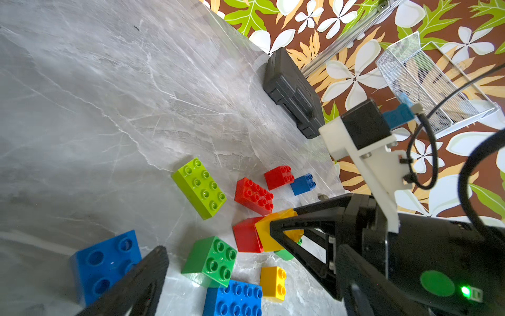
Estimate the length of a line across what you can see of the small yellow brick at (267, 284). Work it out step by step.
Real size ≈ 3.3 cm
Opposite edges: (259, 284), (284, 284)
Size in pixels = 284 − 259 = 25 px
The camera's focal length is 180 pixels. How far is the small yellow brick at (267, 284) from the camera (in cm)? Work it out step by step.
Depth = focal length × real size / size in pixels = 180 × 3.3 / 25 = 23.8 cm
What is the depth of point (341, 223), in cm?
13.4
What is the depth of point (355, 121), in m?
0.14
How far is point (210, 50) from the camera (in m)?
0.37
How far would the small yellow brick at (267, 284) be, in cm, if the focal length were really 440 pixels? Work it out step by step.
Depth = focal length × real size / size in pixels = 440 × 3.3 / 25 = 58.1 cm
